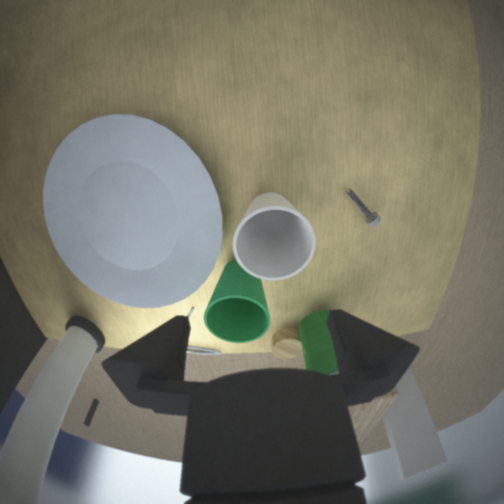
Left of the end effector or right of it, where's the can at (318, 343)?
right
Left or right: where is point (207, 158) relative to the jaws?
left
Which way must you shift to be aligned with the cup at (238, 311): left or right?
left
How far forward until the jaws are level with the plate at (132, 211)? Measure in centimeters. Round it.
approx. 19 cm
how much do we shift the wrist sideways to center the fingers on the cup at (274, 238)
Measure in centimeters. Round it.
3 cm right
The cylinder at (286, 344) is the target. How far do I shift sideways and vertically to align? Measure in centimeters. Round it.
5 cm right, 21 cm down
Ignoring left-right and up-down, how far ahead of the fingers along the tool axis is the bolt? Measure in centimeters. Round it.
approx. 16 cm
